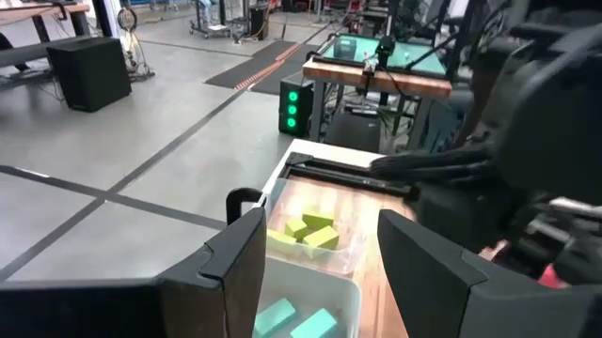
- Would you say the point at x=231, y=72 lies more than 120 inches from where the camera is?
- yes
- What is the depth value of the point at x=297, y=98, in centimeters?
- 268.2 centimeters from the camera.
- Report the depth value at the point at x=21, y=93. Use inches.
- Around 126.8 inches.
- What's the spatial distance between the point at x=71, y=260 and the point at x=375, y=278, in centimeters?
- Straight line: 166.8 centimeters.
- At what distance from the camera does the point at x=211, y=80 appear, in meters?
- 4.080 meters.
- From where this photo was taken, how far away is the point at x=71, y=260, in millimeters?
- 1532 millimeters from the camera.
